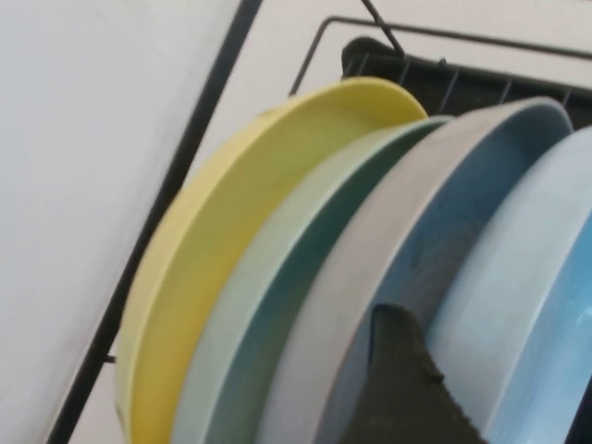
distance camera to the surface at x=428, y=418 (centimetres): 7.0
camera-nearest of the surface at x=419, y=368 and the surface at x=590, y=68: surface at x=419, y=368
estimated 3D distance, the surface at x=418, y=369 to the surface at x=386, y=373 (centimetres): 0.5
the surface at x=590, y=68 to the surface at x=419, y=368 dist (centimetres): 28.9
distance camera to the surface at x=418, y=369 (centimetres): 8.5
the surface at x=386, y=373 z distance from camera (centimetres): 8.4
